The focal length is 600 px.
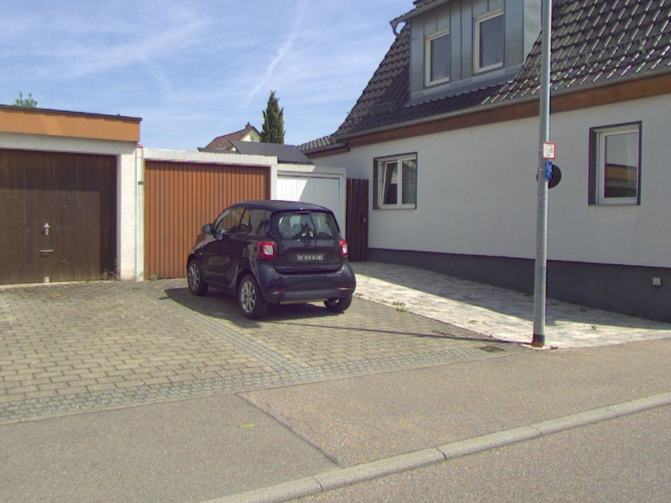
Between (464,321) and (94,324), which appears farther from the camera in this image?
(464,321)

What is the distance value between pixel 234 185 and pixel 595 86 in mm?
6857

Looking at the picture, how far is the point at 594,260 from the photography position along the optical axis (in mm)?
11081

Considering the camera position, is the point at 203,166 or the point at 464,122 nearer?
the point at 203,166

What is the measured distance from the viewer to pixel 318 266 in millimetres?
8426

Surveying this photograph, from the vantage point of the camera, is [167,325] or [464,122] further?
[464,122]

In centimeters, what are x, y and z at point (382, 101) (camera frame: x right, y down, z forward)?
(123, -387, 1598)

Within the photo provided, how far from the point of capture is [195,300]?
8.80m

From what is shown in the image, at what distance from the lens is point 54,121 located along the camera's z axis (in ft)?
32.0

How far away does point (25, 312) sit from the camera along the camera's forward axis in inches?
281

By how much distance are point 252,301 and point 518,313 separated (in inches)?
166

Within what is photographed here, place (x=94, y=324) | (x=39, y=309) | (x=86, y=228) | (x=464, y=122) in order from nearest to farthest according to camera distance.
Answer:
(x=94, y=324), (x=39, y=309), (x=86, y=228), (x=464, y=122)

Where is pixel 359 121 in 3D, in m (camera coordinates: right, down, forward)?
(0.62, -3.39, 16.24)

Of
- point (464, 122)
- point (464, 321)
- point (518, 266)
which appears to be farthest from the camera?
point (464, 122)

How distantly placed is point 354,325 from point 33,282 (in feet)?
18.2

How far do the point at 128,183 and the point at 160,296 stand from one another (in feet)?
9.43

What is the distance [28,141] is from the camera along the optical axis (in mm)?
9608

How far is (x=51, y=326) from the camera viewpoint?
655cm

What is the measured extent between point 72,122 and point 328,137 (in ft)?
28.8

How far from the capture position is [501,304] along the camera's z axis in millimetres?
10228

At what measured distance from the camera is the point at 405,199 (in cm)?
1705

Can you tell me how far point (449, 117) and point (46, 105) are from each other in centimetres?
834

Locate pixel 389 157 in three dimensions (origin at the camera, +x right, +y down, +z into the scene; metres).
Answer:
(1.39, -2.41, 15.92)
